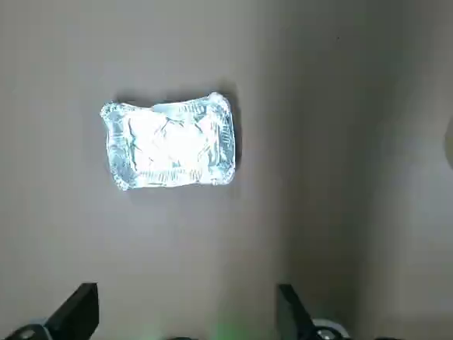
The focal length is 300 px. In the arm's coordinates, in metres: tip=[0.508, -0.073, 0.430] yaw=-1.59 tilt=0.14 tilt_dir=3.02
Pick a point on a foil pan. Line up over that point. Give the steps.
Foil pan: pixel (173, 144)
Spot straight below the gripper: (207, 159)
Error right in the picture: about -0.062 m
Error up in the picture: about 0.028 m
Picture right, in the arm's axes = (cos(yaw), sin(yaw)) = (cos(-1.59), sin(-1.59)) = (-0.019, -1.000)
Picture up, in the arm's axes = (-sin(yaw), cos(yaw)) = (1.000, -0.019)
Move = error right * picture right + error up * picture up = -0.062 * (-0.019, -1.000) + 0.028 * (1.000, -0.019) = (0.029, 0.061) m
New position = tip + move = (0.508, -0.073) + (0.029, 0.061) = (0.537, -0.012) m
Length of the move = sqrt(0.029^2 + 0.061^2) = 0.068 m
Lined up already (within 0.02 m)? 0.068 >= 0.02, so no
